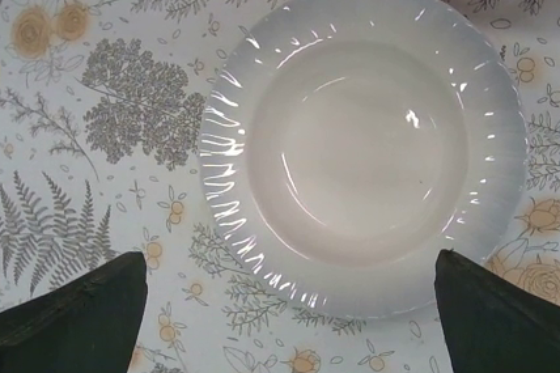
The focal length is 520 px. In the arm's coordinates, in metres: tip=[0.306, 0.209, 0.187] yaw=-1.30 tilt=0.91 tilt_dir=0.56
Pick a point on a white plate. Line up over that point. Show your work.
White plate: at (363, 138)
Spot straight below the gripper: (389, 224)
Offset right in the image ≈ -0.016 m
Offset up in the image ≈ 0.051 m
Image right, in the arm's axes = (cos(yaw), sin(yaw)) = (cos(-1.30), sin(-1.30)) = (0.267, -0.964)
Image up, in the arm's axes = (-sin(yaw), cos(yaw)) = (0.964, 0.267)
Move = offset right × image right + offset up × image up = -0.016 × (0.267, -0.964) + 0.051 × (0.964, 0.267) = (0.045, 0.029) m
Goal = tip + move = (0.306, 0.209) + (0.045, 0.029) = (0.351, 0.238) m
Length of the move = √(0.045² + 0.029²) = 0.054 m
Lined up to begin with (within 0.02 m)? 0.054 ≥ 0.02, so no
